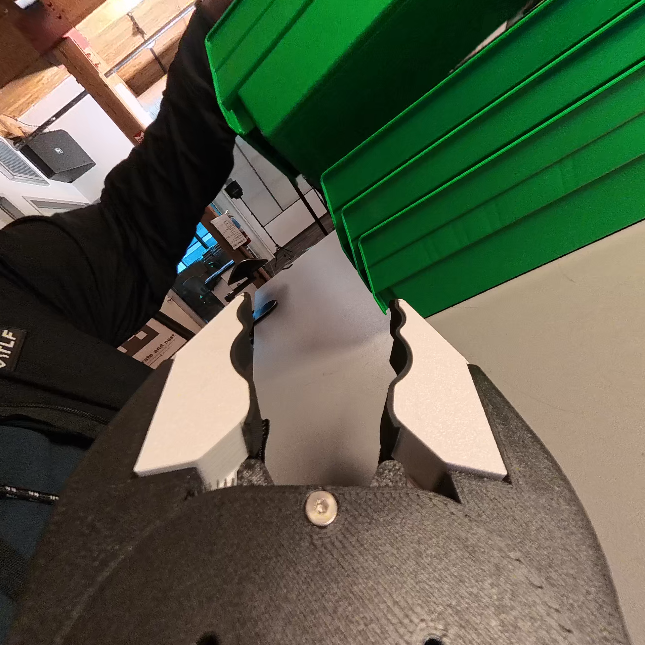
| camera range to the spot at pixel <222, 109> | 214 mm |
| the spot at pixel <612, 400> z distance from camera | 129 mm |
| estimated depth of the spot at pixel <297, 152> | 229 mm |
